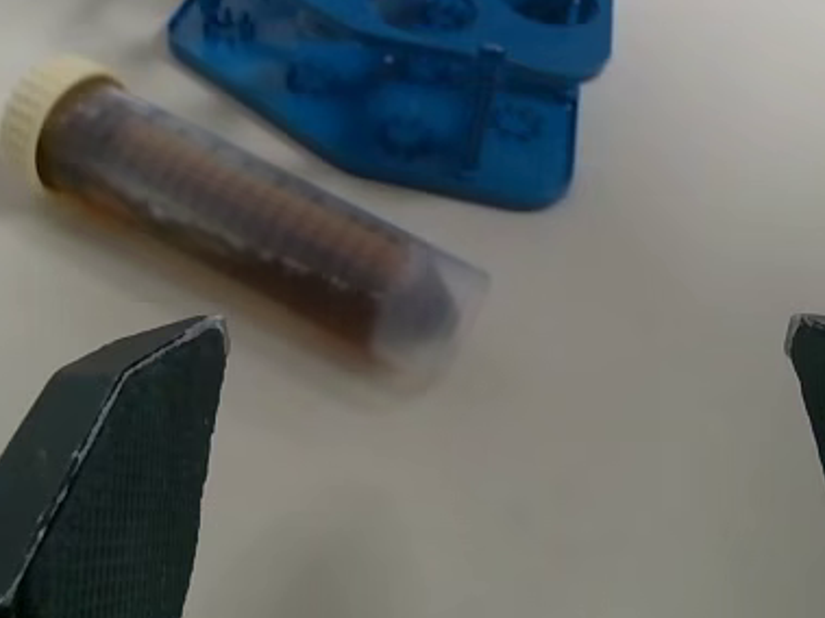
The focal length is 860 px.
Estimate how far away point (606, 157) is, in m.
0.261
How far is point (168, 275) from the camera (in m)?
0.203
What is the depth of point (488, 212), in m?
0.237
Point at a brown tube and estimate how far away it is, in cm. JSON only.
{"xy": [240, 203], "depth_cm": 19.5}
